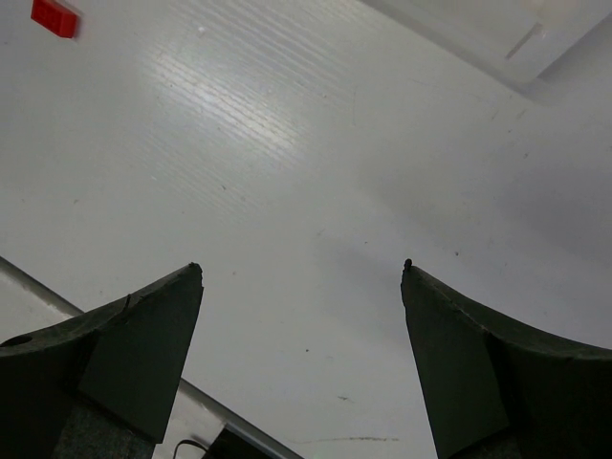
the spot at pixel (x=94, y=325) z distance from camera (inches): 3.4
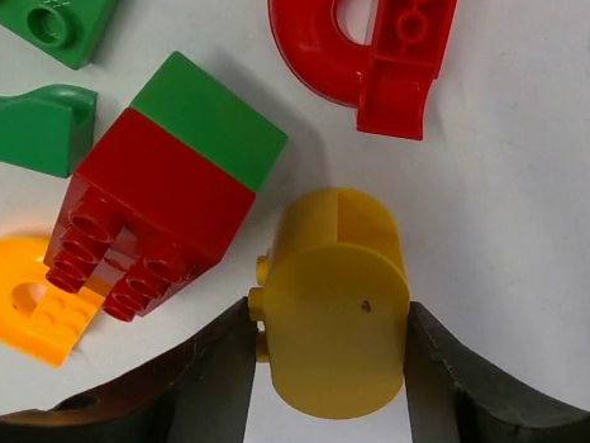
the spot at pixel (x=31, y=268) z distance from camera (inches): 6.3
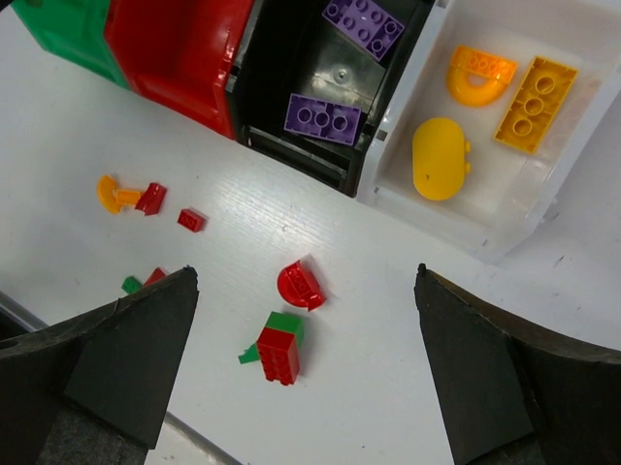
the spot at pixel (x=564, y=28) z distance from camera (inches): 10.0
